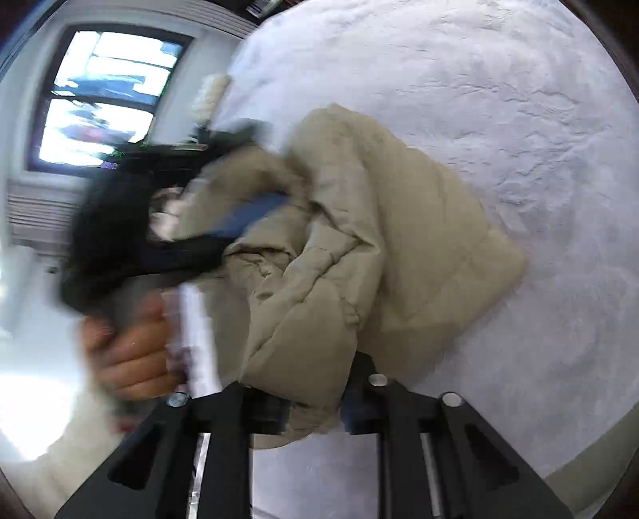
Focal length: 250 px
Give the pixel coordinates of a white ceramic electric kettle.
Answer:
I can't find the white ceramic electric kettle in this picture.
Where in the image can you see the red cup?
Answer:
I can't tell, because I don't see any red cup.
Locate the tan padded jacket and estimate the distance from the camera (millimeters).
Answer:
(360, 240), 108 mm
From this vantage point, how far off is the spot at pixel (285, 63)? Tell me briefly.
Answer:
Approximately 440 mm.
